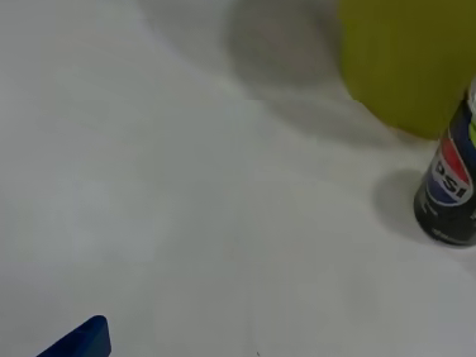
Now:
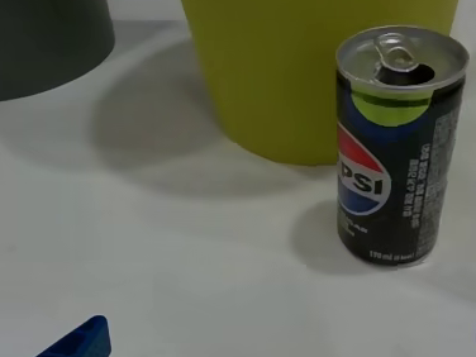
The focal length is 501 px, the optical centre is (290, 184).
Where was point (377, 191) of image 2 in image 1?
[459, 195]
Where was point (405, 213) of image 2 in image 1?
[473, 215]
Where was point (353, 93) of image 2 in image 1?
[471, 123]
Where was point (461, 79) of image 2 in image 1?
out of view
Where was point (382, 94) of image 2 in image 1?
out of view
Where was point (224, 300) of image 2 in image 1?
[311, 227]
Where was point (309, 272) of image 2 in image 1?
[380, 226]
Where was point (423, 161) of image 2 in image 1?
out of view
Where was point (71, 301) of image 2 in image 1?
[196, 188]
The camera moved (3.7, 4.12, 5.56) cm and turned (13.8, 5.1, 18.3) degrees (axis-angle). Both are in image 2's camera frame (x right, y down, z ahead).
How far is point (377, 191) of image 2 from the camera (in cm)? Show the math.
Match in image 1: (459, 195)
Lens distortion: small
Without the rotation = (459, 195) rotated by (-13.8, -5.1, -18.3) degrees = (428, 267)
Shift in y = 267 - 191 = 76 px
Pixels from centre = 267 - 184 = 83 px
Depth = (focal length * move down - pixels from centre * move ahead) / shift = (501 * 4.12 - 83 * 5.56) / 76 = (2064.12 - 461.48) / 76 = 1602.64 / 76 = 21.1 cm
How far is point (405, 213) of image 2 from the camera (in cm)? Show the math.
Match in image 1: (473, 215)
Lens distortion: small
Without the rotation = (473, 215) rotated by (-13.8, -5.1, -18.3) degrees = (449, 282)
Shift in y = 282 - 213 = 69 px
Pixels from centre = 282 - 184 = 98 px
Depth = (focal length * move down - pixels from centre * move ahead) / shift = (501 * 4.12 - 98 * 5.56) / 69 = (2064.12 - 544.88) / 69 = 1519.24 / 69 = 22.0 cm
